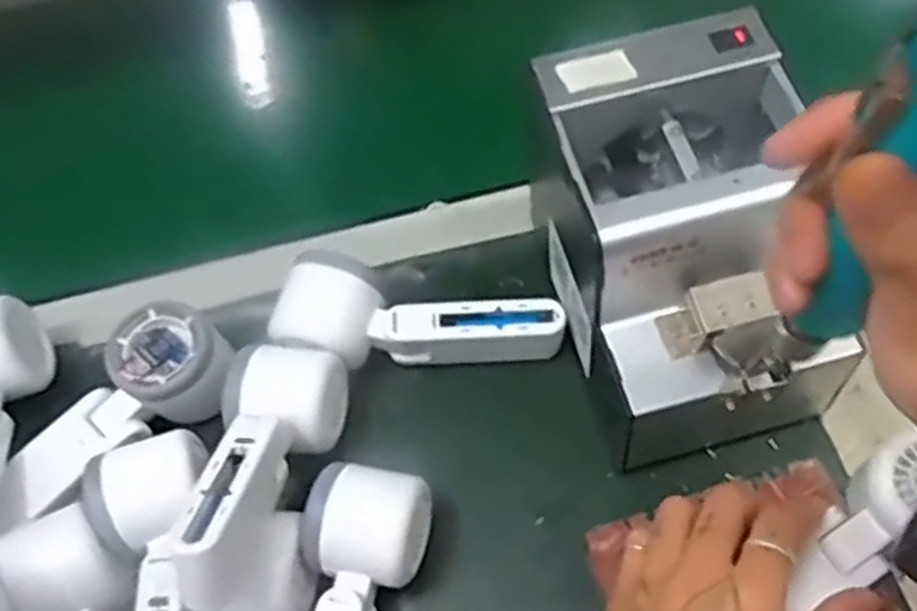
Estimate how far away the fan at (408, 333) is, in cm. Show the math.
Opposite edges: (277, 297), (555, 356)
Actual size ≈ 16.3 cm
Size in pixels = √((555 − 277)² + (356 − 297)²) = 284 px
Focal length ≈ 850 px
Depth = focal length × actual size / size in pixels = 850 × 16.3 / 284 = 48.8 cm
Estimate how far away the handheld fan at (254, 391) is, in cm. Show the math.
Opposite edges: (258, 345), (198, 540)
Actual size ≈ 10.1 cm
Size in pixels = √((258 − 198)² + (540 − 345)²) = 204 px
Depth = focal length × actual size / size in pixels = 850 × 10.1 / 204 = 42.1 cm
